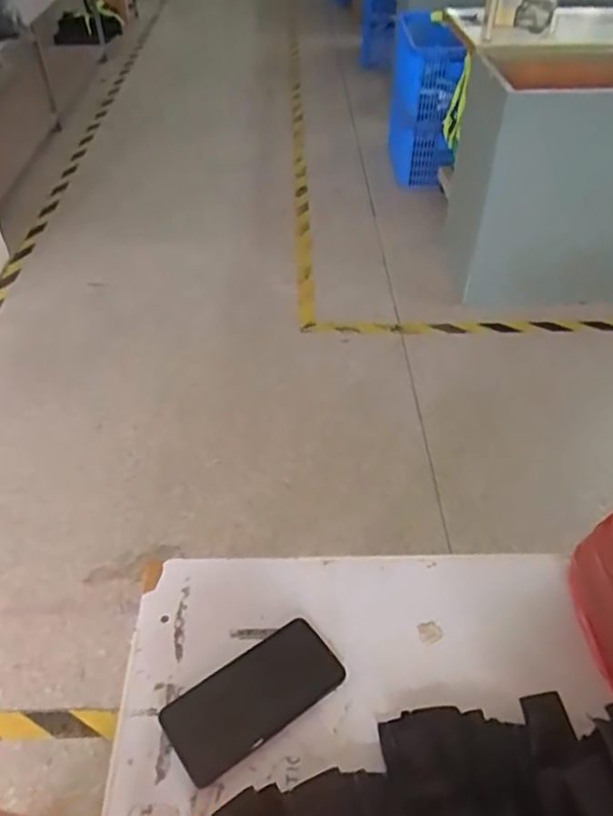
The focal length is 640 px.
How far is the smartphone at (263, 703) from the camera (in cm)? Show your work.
Edges: (177, 755), (325, 643)
True size across the line of sight: about 17.4 cm
Size in the image = sqrt((325 - 177)^2 + (755 - 643)^2) = 186 px
Distance = focal length * true size / size in the image = 640 * 17.4 / 186 = 59.9 cm
